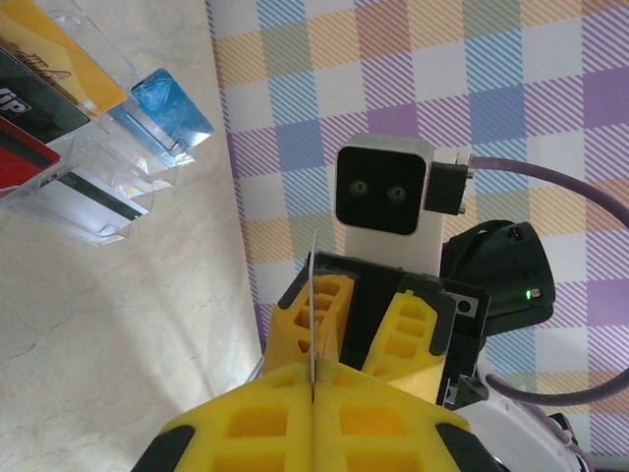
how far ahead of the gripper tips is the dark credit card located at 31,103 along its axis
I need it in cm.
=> Close to 18.9 cm.
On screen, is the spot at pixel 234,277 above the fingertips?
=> Yes.
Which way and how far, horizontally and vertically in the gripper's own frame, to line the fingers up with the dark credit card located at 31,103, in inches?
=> Go 7.0 in to the left and 1.7 in up.
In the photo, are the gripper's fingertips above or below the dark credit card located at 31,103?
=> The gripper's fingertips appear below the dark credit card located at 31,103 in the photo.
